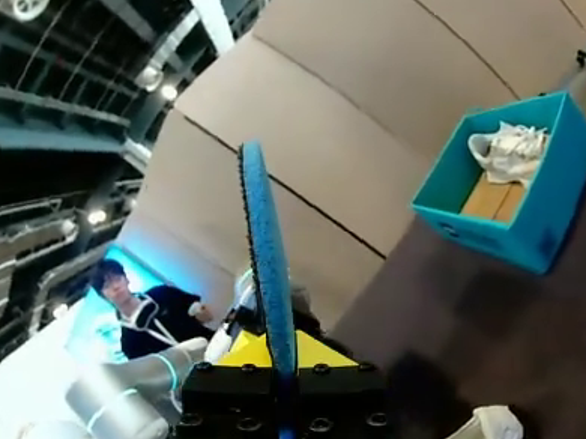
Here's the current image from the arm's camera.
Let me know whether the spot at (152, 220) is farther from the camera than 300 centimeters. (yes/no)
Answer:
no
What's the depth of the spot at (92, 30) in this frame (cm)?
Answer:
The depth is 360 centimeters.
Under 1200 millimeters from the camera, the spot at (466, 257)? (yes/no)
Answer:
yes
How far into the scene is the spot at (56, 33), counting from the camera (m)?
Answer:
Its depth is about 2.94 meters.
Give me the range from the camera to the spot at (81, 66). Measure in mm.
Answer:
Somewhere near 3995 millimeters.
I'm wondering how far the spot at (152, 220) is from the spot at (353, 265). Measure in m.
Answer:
approx 1.35 meters
